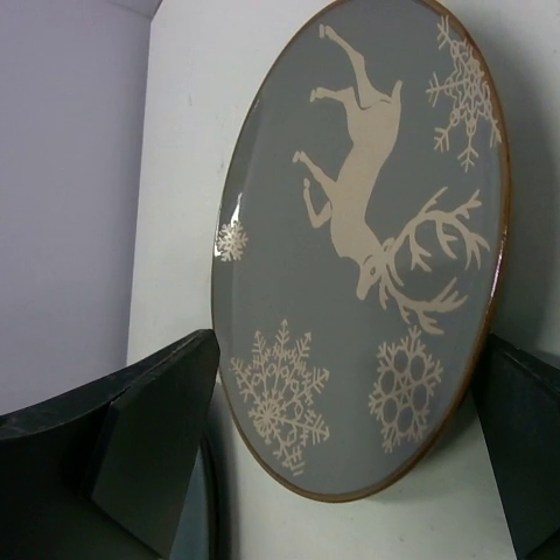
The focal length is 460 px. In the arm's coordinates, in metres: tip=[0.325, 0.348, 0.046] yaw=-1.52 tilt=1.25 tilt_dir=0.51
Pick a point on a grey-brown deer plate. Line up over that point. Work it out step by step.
Grey-brown deer plate: pixel (362, 251)
Spot straight below the gripper: (408, 343)
Gap right in the picture ~ -0.029 m
Gap up in the picture ~ 0.040 m
Picture right, in the arm's axes = (cos(yaw), sin(yaw)) = (cos(-1.52), sin(-1.52)) = (0.051, -0.999)
Picture up, in the arm's axes = (-sin(yaw), cos(yaw)) = (0.999, 0.051)
Move = gap right * picture right + gap up * picture up = -0.029 * (0.051, -0.999) + 0.040 * (0.999, 0.051) = (0.038, 0.031) m
Target = tip + move = (0.325, 0.348) + (0.038, 0.031) = (0.363, 0.379) m
Distance to move = sqrt(0.038**2 + 0.031**2) = 0.049 m
Lined up before moving (within 0.02 m)? 0.049 >= 0.02, so no
